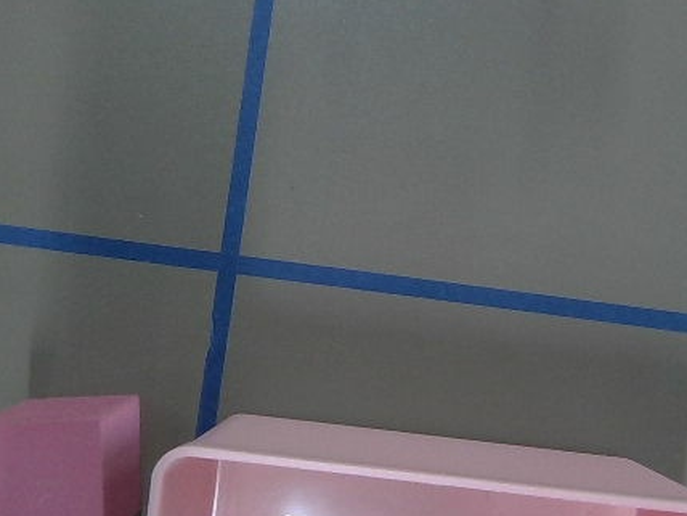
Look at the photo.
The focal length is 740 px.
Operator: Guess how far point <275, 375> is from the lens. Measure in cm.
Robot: Roughly 40.0 cm
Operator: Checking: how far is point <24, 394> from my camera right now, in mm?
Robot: Roughly 400 mm
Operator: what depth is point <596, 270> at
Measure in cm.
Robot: Roughly 39.8 cm
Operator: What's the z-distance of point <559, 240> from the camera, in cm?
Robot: Roughly 39.8 cm
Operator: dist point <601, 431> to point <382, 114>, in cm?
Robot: Roughly 20.7 cm
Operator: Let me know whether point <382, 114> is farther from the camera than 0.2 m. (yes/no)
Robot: Yes
